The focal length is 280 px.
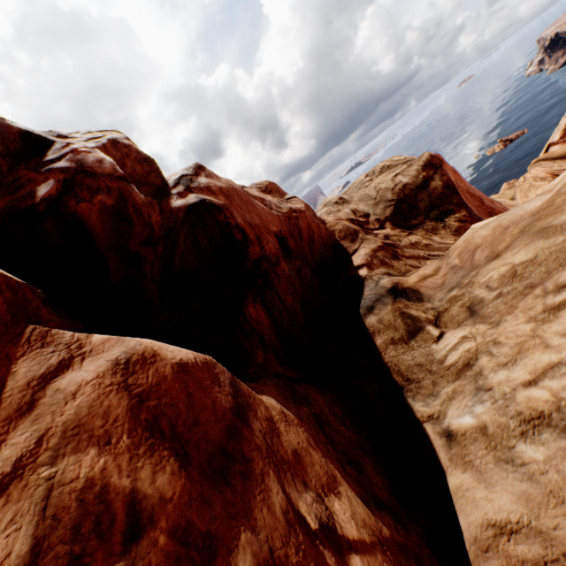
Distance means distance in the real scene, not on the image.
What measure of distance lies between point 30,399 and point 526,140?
109m

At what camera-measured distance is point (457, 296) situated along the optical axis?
6691mm

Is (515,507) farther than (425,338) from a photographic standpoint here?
No

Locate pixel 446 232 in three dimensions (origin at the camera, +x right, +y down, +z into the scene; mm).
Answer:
(7027, -2190, 12188)

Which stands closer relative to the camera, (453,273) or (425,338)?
(425,338)

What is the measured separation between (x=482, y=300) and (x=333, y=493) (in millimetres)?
4747

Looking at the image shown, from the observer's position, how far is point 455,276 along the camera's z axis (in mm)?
7227

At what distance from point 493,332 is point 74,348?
20.9 feet

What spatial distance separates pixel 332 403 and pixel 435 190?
37.9ft

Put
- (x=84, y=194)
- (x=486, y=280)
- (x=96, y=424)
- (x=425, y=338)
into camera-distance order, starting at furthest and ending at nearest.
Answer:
(x=425, y=338)
(x=486, y=280)
(x=84, y=194)
(x=96, y=424)

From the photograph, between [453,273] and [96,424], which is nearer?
[96,424]

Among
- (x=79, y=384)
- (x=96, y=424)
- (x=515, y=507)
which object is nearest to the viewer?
(x=96, y=424)

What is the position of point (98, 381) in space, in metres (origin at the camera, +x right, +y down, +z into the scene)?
(-1.84, 0.98, 2.83)

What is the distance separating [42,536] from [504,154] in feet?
353

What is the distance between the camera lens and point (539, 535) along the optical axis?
3150 millimetres

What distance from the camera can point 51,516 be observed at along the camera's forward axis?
1.95 meters

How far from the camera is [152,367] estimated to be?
3.15m

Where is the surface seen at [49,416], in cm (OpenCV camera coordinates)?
(-207, 119, 251)

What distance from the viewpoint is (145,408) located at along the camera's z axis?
2.77 meters

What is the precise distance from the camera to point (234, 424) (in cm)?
329

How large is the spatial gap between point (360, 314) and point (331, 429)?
12.8 ft

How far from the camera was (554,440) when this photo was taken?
3.41 meters

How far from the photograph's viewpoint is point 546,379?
12.6 feet
